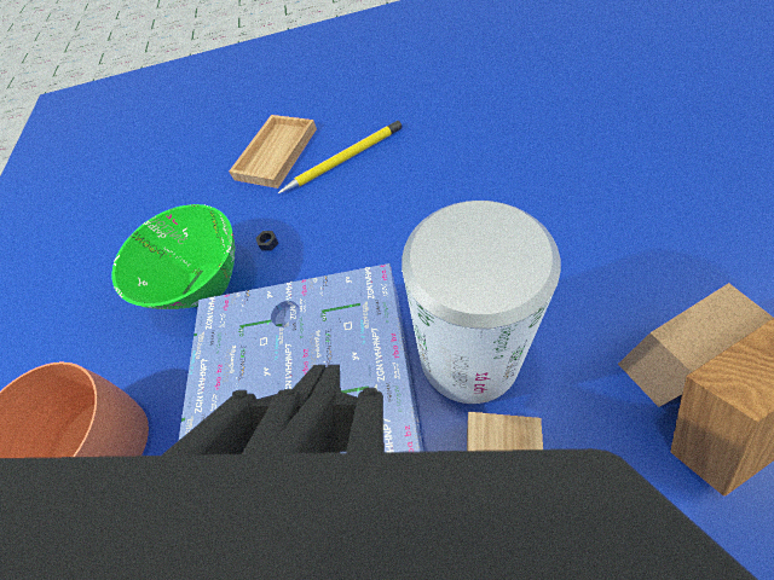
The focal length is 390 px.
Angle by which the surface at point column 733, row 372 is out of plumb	67°
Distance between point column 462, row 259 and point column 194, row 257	26.5cm
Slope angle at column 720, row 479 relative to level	90°
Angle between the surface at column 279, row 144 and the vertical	90°
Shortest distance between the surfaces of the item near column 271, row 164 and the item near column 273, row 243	6.0cm
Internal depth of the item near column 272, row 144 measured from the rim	0.8cm
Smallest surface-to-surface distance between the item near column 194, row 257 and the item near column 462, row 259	14.6cm
